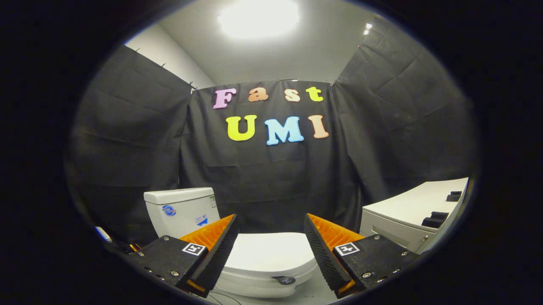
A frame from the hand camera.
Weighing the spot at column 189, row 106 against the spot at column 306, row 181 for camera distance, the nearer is the spot at column 306, row 181.
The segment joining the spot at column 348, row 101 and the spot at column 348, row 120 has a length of 261 mm.
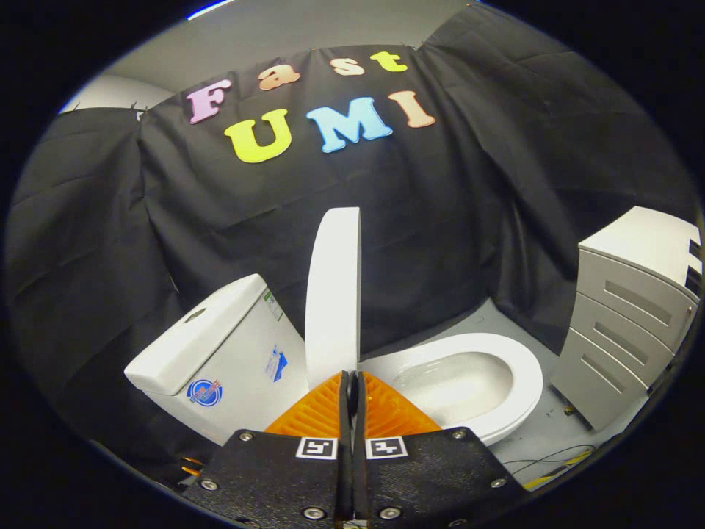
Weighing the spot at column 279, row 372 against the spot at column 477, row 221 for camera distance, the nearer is the spot at column 279, row 372.
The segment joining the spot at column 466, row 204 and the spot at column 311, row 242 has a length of 757 mm.
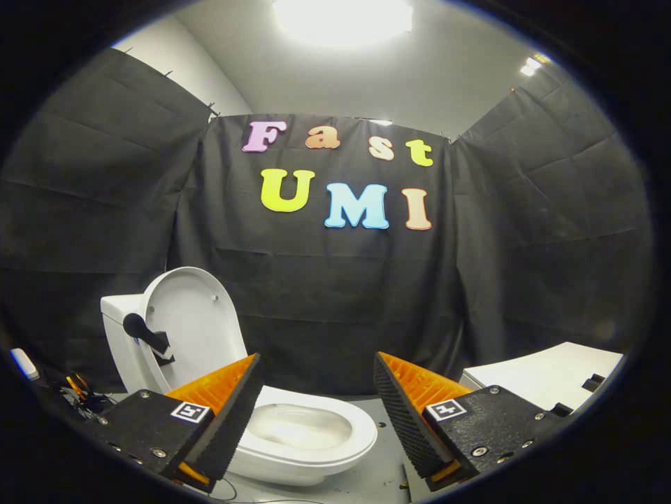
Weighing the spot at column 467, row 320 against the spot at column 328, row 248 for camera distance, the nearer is the spot at column 467, row 320.
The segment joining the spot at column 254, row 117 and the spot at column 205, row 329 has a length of 1701 mm.
